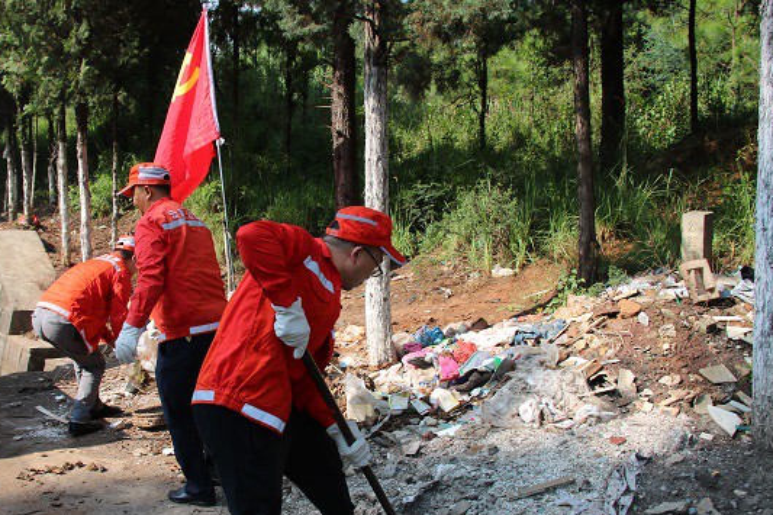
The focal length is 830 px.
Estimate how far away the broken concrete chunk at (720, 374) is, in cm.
528.9
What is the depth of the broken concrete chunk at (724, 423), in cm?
476.2
